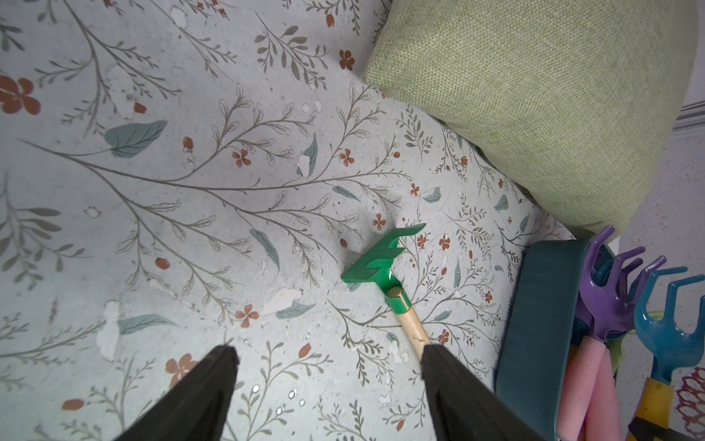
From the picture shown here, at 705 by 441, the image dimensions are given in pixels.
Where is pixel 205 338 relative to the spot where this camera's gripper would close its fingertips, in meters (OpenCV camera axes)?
(-0.083, 0.022, 0.064)

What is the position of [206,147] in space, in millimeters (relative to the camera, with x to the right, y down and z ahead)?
(-84, -44, 162)

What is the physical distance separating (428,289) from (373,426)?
12.6 cm

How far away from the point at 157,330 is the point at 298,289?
0.295 feet

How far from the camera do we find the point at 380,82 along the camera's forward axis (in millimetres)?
159

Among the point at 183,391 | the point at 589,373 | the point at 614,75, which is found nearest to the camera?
the point at 183,391

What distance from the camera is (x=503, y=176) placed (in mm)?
325

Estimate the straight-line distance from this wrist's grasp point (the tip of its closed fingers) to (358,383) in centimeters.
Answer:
14.5

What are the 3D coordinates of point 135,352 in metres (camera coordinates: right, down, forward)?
(-0.115, 0.073, 0.143)

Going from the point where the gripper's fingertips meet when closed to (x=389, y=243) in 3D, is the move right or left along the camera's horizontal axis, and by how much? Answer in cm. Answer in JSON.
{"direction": "right", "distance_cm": 4.8}

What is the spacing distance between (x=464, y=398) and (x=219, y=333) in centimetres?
15.1

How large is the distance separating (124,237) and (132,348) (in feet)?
0.197

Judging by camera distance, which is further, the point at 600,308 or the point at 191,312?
the point at 600,308

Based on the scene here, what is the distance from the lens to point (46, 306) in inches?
4.98

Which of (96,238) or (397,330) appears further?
(397,330)

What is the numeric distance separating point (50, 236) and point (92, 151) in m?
0.046

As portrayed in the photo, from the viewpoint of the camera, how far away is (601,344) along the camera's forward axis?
0.863 ft

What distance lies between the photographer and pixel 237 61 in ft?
0.563

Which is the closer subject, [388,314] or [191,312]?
[191,312]

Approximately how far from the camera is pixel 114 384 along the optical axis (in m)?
0.138

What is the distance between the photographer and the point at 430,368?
3.36 inches

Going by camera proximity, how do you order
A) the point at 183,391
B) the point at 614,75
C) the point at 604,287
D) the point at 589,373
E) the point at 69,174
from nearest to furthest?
1. the point at 183,391
2. the point at 69,174
3. the point at 614,75
4. the point at 589,373
5. the point at 604,287

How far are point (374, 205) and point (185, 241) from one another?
0.487 feet

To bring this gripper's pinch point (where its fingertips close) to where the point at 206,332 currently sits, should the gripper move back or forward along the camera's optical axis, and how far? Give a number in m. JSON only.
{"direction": "forward", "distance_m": 0.065}

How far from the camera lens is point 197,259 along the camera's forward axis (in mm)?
159

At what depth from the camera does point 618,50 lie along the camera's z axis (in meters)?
0.170

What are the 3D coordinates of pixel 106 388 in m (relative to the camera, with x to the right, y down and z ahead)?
(-0.127, 0.089, 0.137)
